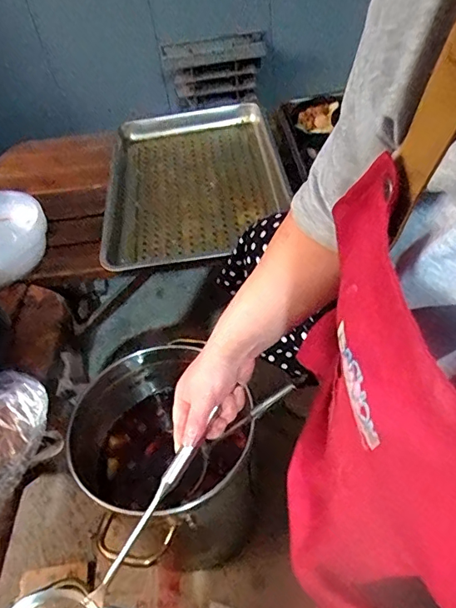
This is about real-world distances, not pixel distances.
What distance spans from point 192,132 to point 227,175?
0.252 meters

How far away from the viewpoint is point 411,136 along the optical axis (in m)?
0.259

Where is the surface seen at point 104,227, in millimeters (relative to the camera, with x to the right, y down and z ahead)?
(-273, -168, 1080)

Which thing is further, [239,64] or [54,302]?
[239,64]

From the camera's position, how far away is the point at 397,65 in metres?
0.253

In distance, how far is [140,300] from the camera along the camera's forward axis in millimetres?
1544

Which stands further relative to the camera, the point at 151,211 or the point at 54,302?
the point at 151,211

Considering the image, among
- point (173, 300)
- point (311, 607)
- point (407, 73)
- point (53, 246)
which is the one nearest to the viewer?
point (407, 73)

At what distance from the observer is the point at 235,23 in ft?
5.419

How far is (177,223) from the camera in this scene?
44.61 inches

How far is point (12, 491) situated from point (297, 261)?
528mm

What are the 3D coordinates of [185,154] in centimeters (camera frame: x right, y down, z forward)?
(-11.6, -41.1, 134.3)

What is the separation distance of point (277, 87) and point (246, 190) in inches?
34.53

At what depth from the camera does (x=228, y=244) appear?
41.55 inches

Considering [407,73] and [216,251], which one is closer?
[407,73]

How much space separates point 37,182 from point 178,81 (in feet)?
2.744

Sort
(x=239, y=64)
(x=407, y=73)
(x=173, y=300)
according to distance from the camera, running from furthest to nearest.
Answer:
(x=239, y=64), (x=173, y=300), (x=407, y=73)

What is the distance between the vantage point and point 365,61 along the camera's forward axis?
0.294 meters

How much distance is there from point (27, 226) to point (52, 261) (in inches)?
4.89

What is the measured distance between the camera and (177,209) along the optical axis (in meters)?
1.164

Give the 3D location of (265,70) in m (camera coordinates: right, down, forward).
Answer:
(0.137, -0.862, 1.803)

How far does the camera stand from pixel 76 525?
1.070m

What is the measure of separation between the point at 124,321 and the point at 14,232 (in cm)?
44.8
